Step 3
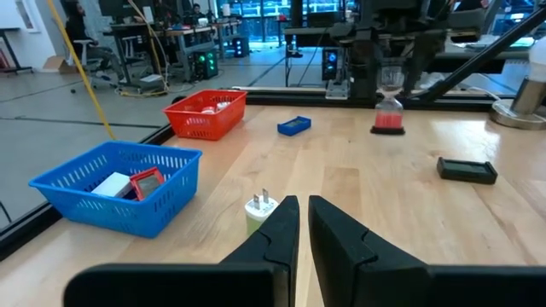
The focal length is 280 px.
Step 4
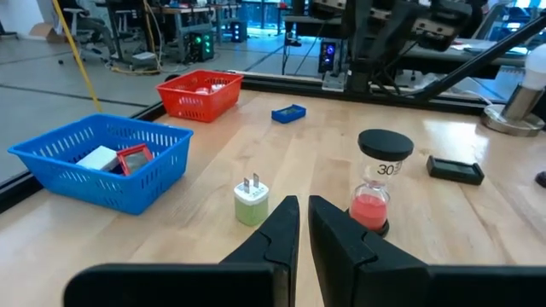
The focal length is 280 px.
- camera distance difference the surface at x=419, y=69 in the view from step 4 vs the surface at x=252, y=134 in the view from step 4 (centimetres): 46.9
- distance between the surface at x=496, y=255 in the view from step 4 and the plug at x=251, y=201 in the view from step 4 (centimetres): 23.8
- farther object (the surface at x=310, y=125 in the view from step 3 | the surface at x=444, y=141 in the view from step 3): surface at x=310, y=125 in the view from step 3
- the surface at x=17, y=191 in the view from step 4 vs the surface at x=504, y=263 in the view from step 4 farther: surface at x=17, y=191 in the view from step 4
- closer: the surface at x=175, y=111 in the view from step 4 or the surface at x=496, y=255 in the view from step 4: surface at x=496, y=255 in the view from step 4
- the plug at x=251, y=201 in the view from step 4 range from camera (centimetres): 26.5
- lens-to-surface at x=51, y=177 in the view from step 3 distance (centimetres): 30.9
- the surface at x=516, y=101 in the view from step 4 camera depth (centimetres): 50.8
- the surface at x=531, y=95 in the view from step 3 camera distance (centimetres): 49.4
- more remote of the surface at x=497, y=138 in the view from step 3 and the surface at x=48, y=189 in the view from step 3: surface at x=497, y=138 in the view from step 3
